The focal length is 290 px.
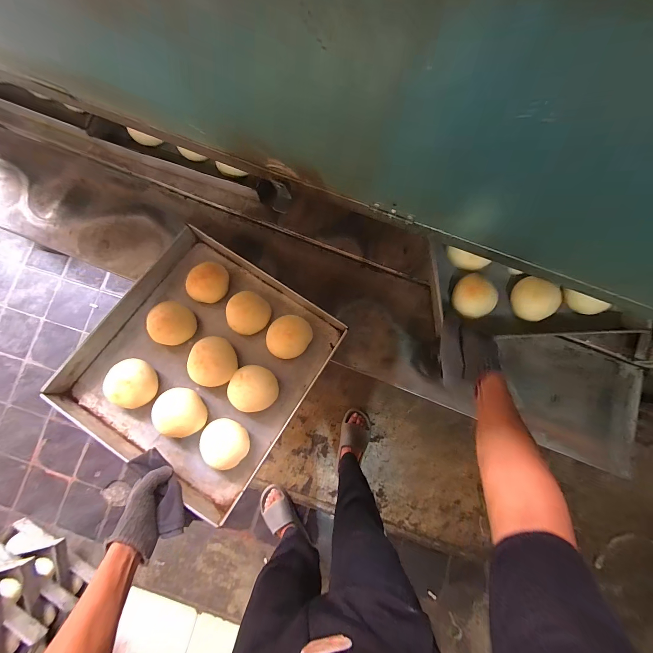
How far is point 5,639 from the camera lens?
0.912 metres

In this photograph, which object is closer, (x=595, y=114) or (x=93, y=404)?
(x=595, y=114)

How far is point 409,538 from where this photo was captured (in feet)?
4.053

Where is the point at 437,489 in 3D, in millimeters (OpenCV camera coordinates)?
(471, 686, 1240)

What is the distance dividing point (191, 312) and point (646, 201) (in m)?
0.843

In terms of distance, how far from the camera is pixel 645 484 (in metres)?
1.297

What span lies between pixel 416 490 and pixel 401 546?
243mm

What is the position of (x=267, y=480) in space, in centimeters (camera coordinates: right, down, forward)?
(-25.2, 66.0, 125.6)

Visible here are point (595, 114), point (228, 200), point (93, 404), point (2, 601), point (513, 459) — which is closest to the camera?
point (513, 459)

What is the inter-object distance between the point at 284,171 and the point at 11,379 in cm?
178.3

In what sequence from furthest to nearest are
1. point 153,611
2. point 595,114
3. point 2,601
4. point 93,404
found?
1. point 153,611
2. point 2,601
3. point 93,404
4. point 595,114

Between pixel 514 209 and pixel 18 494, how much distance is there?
2.136 m

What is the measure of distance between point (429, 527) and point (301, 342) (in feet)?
3.615

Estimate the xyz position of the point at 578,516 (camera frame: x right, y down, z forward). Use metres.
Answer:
(1.130, 0.854, 1.319)

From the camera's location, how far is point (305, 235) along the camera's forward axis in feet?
2.430

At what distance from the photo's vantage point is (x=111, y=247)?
724 mm

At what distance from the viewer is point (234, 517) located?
1.333 m

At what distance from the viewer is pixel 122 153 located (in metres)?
0.783

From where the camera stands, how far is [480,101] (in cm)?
58.6

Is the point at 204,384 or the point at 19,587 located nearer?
the point at 204,384

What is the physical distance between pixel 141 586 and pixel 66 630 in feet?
3.856

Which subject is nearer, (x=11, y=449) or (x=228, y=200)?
(x=228, y=200)

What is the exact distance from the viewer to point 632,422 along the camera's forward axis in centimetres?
65.3
